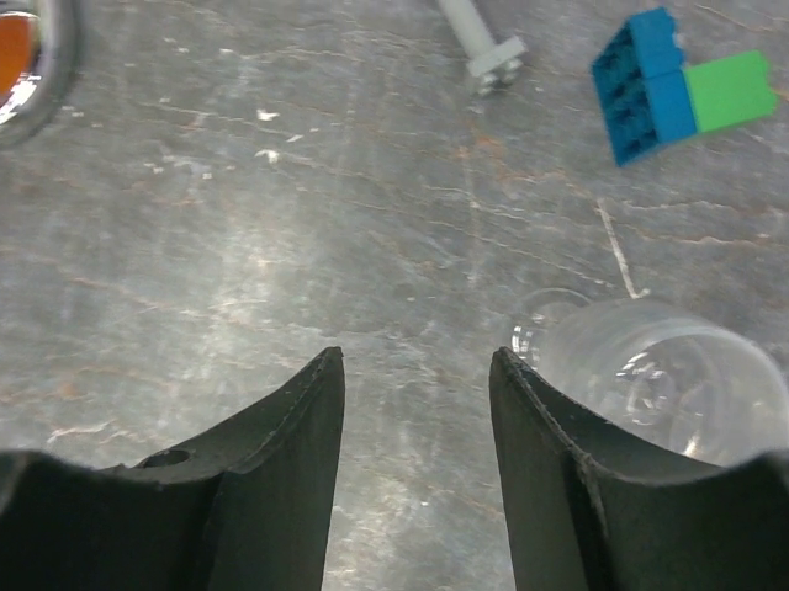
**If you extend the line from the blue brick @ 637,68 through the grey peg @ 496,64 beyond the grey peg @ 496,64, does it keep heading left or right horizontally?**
left

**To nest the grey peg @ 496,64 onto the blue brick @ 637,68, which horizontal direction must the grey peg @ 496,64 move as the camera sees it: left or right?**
right

